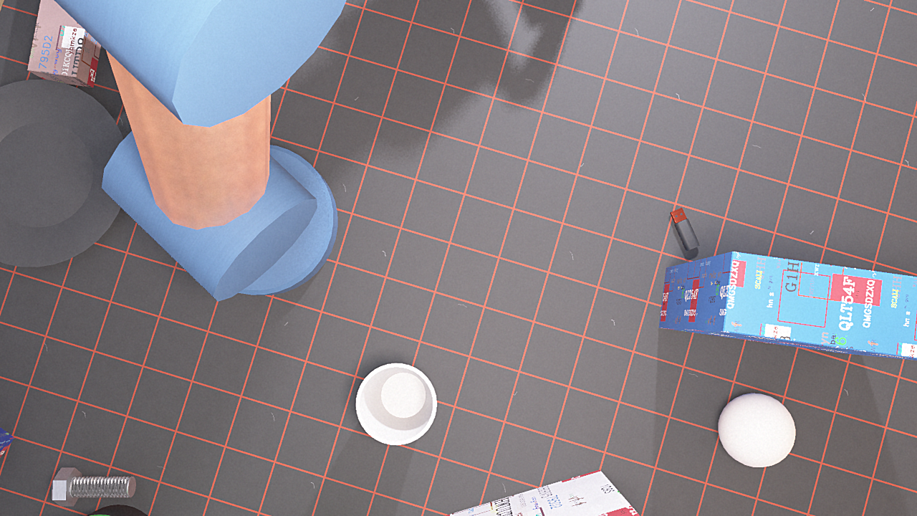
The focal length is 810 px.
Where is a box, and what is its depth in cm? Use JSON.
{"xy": [794, 304], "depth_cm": 59.1}
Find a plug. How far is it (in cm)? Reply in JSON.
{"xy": [684, 229], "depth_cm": 78.5}
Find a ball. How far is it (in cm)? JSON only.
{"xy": [756, 430], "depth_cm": 71.7}
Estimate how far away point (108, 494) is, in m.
0.76
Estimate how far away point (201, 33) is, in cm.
31.1
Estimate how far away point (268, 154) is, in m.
0.56
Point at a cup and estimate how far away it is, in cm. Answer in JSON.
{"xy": [396, 403], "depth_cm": 78.2}
